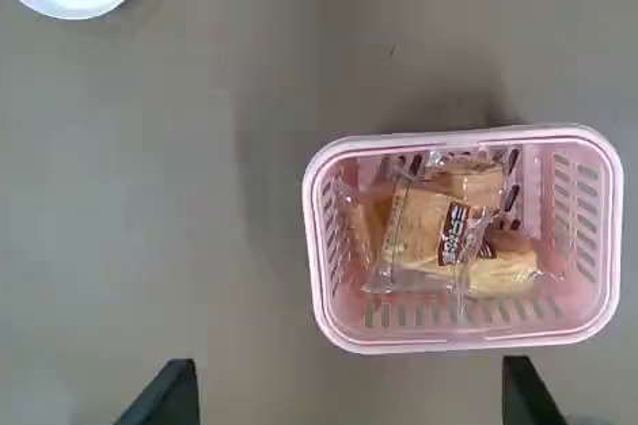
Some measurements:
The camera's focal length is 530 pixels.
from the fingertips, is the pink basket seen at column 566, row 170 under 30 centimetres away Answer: No
